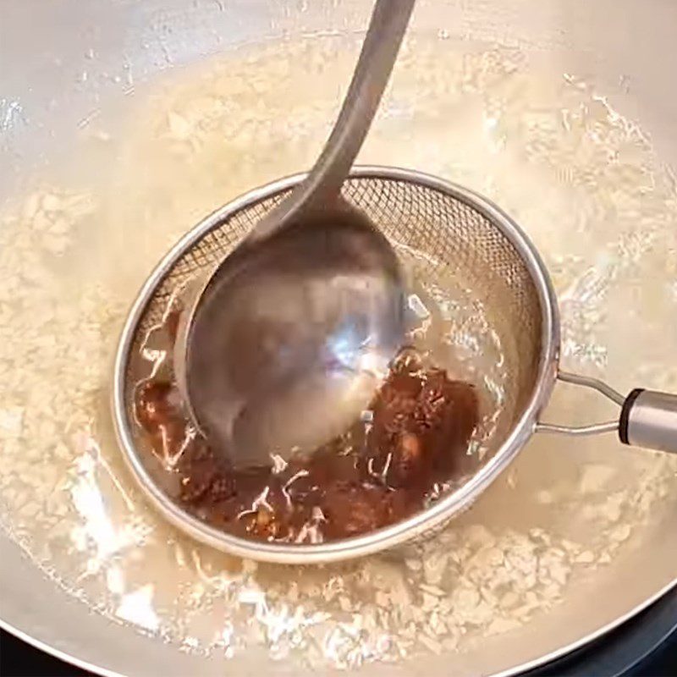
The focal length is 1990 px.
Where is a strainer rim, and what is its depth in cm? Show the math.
Pixel: (413, 520)
Opposite edges: (135, 476), (555, 297)
Span in pixels = √((555 − 135)² + (476 − 297)²) = 457 px
Actual span ≈ 16.0 cm
Distance = focal length × actual span ÷ span in pixels = 1990 × 16.0 ÷ 457 = 69.7 cm
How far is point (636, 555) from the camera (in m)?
0.685
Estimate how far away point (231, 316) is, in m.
0.725
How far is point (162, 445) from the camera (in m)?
0.730
